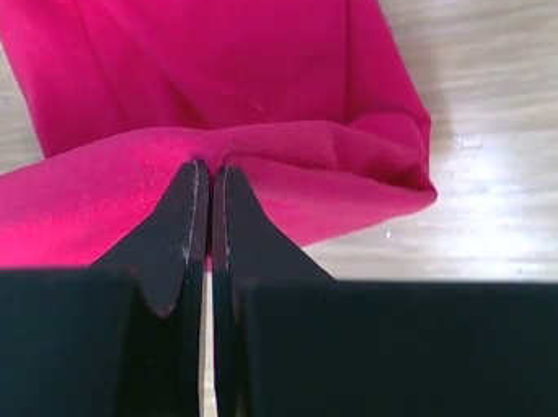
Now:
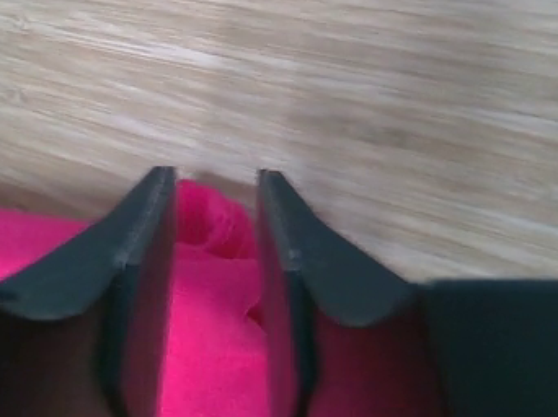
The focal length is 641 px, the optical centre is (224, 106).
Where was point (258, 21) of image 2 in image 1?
out of view
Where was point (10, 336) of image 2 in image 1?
on the gripper
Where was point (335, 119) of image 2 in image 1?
out of view
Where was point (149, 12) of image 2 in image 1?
out of view
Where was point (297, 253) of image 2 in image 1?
on the gripper
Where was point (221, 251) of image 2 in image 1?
out of view
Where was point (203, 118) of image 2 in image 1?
out of view
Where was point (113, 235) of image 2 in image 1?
on the gripper
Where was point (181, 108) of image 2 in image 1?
out of view
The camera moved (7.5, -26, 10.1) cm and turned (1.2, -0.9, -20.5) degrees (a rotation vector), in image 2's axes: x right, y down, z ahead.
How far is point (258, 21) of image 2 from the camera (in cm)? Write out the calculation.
In image 1: out of view, so can't triangulate
Depth ≈ 20.9 cm
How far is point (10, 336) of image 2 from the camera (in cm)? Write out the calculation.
In image 1: it moves with the camera, so can't triangulate
Depth ≈ 4.5 cm
